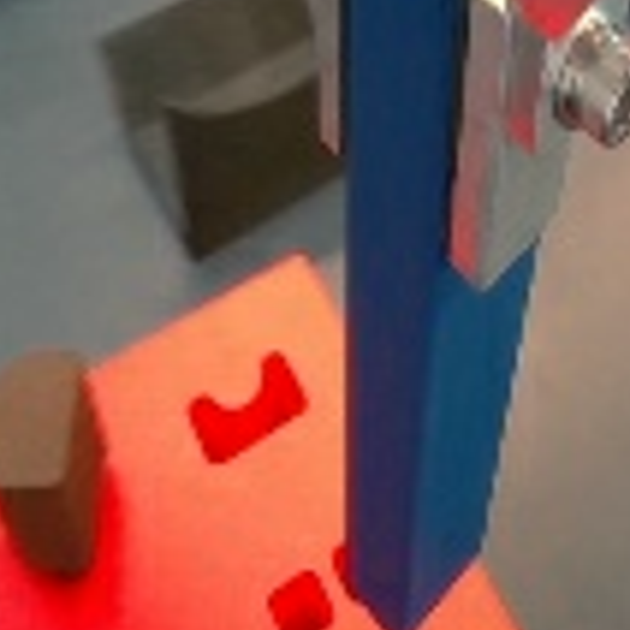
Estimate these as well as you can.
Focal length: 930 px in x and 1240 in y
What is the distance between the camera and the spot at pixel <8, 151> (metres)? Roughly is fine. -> 0.52 m
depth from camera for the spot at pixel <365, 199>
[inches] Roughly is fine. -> 6 in
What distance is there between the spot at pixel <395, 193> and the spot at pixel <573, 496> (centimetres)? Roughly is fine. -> 28 cm
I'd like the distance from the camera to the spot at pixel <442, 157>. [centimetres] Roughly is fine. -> 13 cm
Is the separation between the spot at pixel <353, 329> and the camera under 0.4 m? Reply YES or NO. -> YES
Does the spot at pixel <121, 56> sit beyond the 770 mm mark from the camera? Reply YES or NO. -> NO
